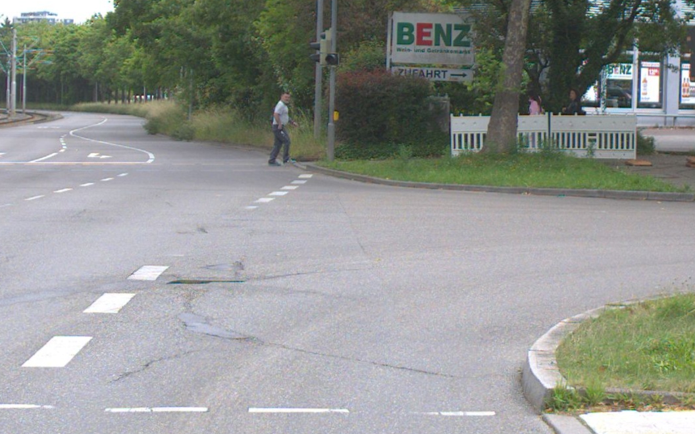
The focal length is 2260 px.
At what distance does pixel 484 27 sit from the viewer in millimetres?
55091

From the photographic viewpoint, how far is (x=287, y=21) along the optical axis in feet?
196

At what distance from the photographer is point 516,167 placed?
4412cm

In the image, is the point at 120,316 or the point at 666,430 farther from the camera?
the point at 120,316

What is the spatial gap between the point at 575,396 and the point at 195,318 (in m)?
5.05

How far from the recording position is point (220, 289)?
17954 mm

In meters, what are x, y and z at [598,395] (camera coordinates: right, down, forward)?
(1.23, 0.87, 11.07)

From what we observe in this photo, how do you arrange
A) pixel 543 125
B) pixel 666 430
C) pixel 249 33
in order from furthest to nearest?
pixel 249 33 > pixel 543 125 > pixel 666 430

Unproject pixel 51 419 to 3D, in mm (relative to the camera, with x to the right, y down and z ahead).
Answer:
(-1426, 969, 10865)

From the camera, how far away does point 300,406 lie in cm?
1136

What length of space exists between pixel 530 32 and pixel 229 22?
84.3ft

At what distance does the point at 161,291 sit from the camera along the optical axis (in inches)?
697

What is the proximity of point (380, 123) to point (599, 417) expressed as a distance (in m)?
42.6

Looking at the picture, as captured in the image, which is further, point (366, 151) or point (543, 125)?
point (366, 151)

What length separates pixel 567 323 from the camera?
15.6 m

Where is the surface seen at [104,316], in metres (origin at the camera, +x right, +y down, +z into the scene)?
(-1.66, 0.68, 15.45)

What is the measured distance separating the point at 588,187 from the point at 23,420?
28033 millimetres

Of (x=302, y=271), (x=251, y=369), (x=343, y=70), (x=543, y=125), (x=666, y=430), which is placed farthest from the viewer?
(x=343, y=70)

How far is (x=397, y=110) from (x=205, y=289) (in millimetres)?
35836

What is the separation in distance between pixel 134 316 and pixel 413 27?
4008cm

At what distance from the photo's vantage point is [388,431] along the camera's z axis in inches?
419

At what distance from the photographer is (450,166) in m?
46.1

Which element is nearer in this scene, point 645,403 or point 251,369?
point 645,403
